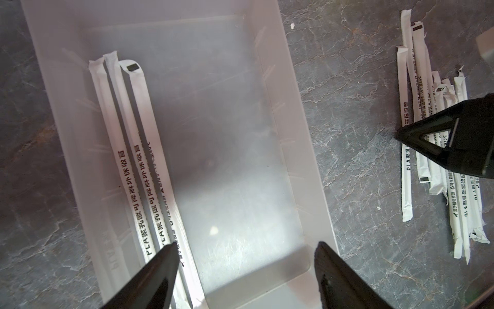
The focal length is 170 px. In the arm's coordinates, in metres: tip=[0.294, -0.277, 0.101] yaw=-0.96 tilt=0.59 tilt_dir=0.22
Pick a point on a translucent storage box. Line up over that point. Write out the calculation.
Translucent storage box: pixel (210, 52)
Where the gripper would land: (224, 212)
Gap right in the picture ≈ -0.017 m
Gap up in the picture ≈ 0.155 m
Picture right, in the arm's axes = (cos(yaw), sin(yaw)) = (cos(-0.96), sin(-0.96)) = (0.574, -0.819)
Picture up, in the arm's axes = (-sin(yaw), cos(yaw)) = (0.819, 0.574)
Move = gap right × picture right + gap up × picture up = -0.017 × (0.574, -0.819) + 0.155 × (0.819, 0.574) = (0.117, 0.103) m
New position = tip + move = (0.294, -0.277) + (0.117, 0.103) = (0.411, -0.174) m
Distance to move = √(0.117² + 0.103²) = 0.156 m
Lined up before moving (within 0.02 m)? 0.156 ≥ 0.02, so no
